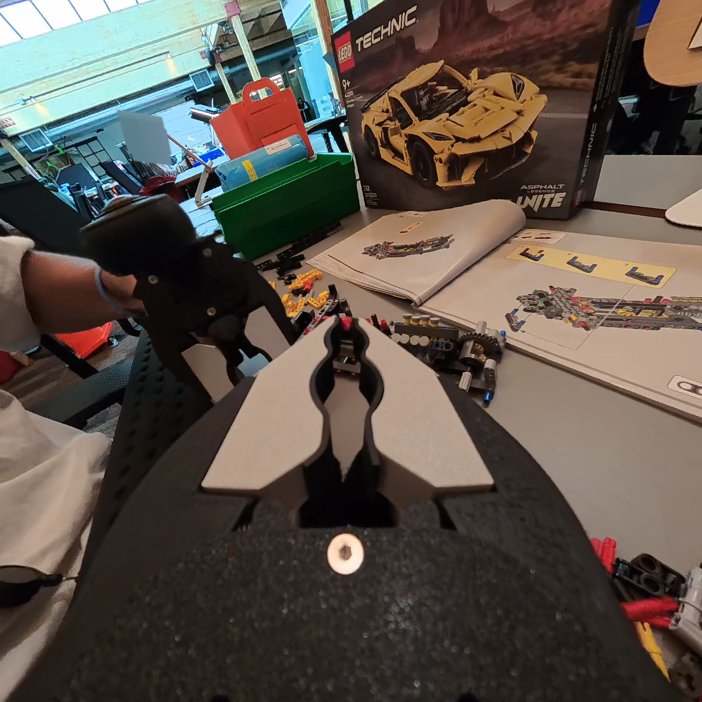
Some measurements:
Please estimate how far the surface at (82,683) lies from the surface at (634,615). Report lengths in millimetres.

Best guess: 180 mm.

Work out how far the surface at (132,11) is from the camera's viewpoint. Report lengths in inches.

Maybe 179.4 in.

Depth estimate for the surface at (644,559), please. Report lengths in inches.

Somewhere near 5.2 in.

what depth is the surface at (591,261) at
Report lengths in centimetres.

Looks like 29.0 cm.

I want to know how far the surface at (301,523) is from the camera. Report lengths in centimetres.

That's 18.9 cm.

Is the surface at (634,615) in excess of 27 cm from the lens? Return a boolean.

False

